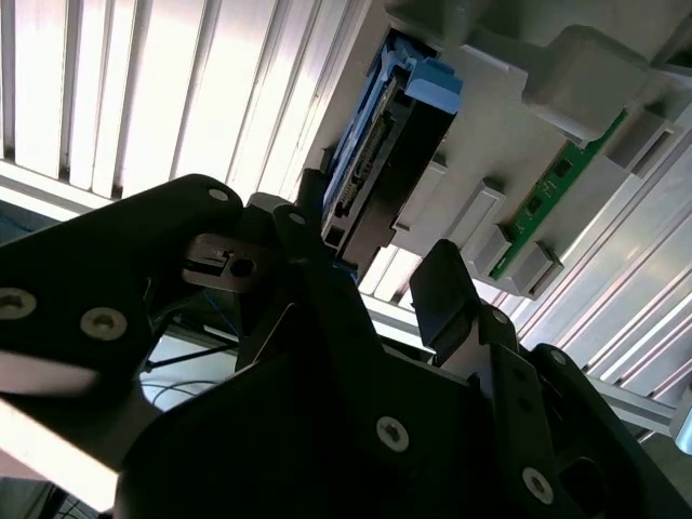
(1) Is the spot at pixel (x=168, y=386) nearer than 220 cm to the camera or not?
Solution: Yes.
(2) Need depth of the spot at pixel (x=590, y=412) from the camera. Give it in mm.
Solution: 98 mm.
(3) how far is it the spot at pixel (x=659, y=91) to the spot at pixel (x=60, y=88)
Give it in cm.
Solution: 38.8 cm.
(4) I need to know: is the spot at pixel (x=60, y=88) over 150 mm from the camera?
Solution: Yes.
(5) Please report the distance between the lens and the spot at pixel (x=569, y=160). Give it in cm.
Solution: 27.4 cm.
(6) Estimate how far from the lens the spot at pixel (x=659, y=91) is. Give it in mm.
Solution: 262 mm.
